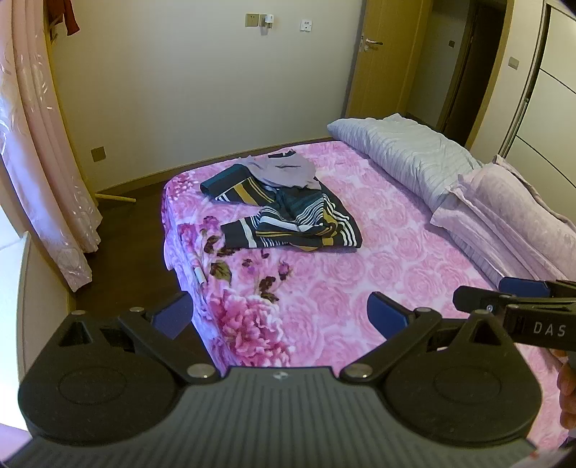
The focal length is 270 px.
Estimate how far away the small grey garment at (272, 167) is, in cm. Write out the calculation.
True size ≈ 23.6 cm
Edges: (246, 166), (315, 170)
Apparent size = √((315 - 246)² + (170 - 166)²) = 69 px
Distance = focal length × true size / apparent size = 270 × 23.6 / 69 = 92.3 cm
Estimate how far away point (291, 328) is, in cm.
54.4
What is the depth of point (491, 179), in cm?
67.4
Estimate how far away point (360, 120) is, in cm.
115.6
